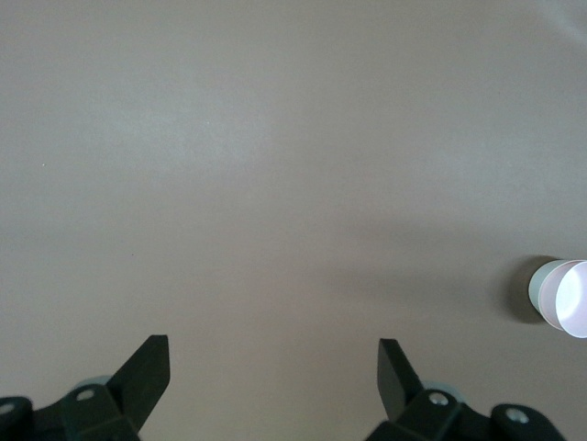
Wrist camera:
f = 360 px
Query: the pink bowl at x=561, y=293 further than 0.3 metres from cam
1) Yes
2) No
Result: 1
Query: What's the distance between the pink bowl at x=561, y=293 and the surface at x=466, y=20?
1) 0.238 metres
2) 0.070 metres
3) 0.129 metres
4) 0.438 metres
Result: 4
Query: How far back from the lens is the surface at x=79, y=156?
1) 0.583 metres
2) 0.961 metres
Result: 1
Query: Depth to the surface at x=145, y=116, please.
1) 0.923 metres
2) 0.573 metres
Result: 2
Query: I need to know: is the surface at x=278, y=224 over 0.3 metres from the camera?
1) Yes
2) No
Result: 1
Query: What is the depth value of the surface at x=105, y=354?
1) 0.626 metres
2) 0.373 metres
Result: 1
